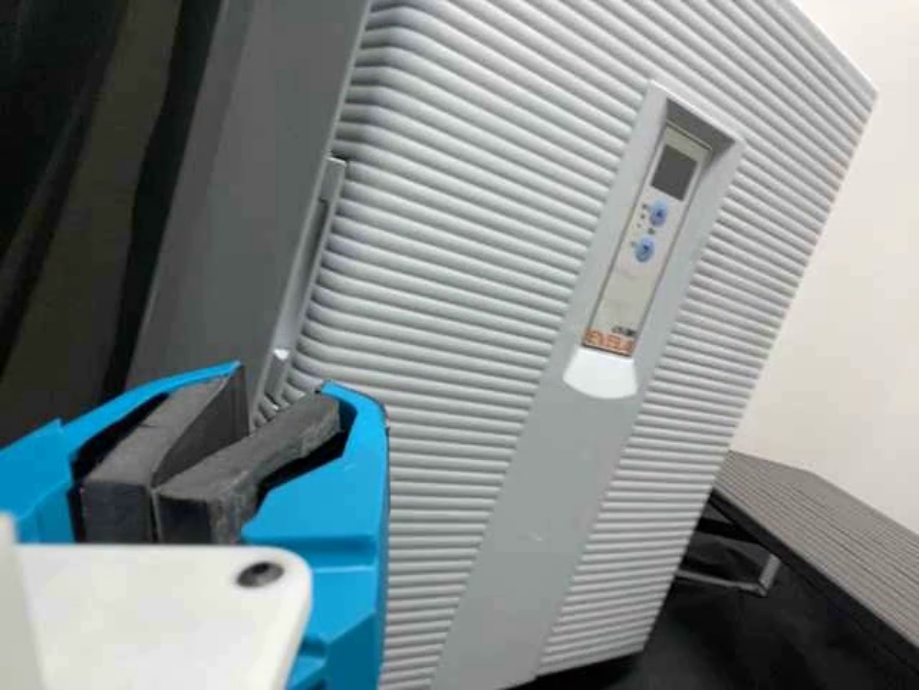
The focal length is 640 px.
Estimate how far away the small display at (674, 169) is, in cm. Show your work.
Physical size ≈ 2.1 cm
Edge pixels: (665, 193), (682, 152)
Size in pixels = √((682 − 665)² + (193 − 152)²) = 44 px
Distance from the camera = focal length × physical size ÷ size in pixels = 640 × 2.1 ÷ 44 = 30.5 cm
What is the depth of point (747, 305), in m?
0.387
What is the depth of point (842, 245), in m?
0.790
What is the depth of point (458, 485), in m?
0.313
